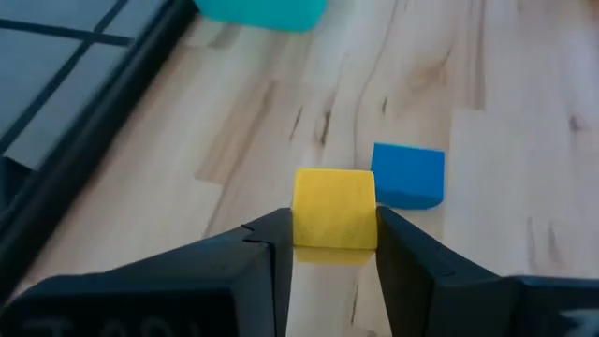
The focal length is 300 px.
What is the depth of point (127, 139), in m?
0.219
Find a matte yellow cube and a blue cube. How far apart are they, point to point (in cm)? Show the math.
Matte yellow cube: at (333, 192), depth: about 11.1 cm
Blue cube: at (408, 168), depth: about 16.4 cm
Offset across the image: about 4.7 cm
Depth offset = 16.4 - 11.1 = 5.3 cm
Total distance = sqrt(offset across the image^2 + depth offset^2) = sqrt(4.7^2 + 5.3^2) = 7.1 cm
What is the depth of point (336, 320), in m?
0.151
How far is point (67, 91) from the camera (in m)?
1.501
